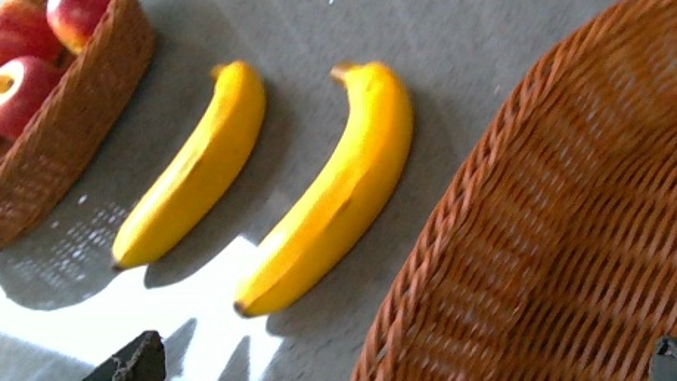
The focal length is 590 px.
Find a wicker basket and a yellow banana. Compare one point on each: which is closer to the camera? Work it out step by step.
Wicker basket: pixel (46, 160), depth: about 45.2 cm
Yellow banana: pixel (351, 189), depth: about 31.4 cm
Depths: 31.4 < 45.2
Closer to the camera: yellow banana
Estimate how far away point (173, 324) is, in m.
0.374
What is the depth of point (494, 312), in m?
0.258
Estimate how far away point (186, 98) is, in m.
0.488
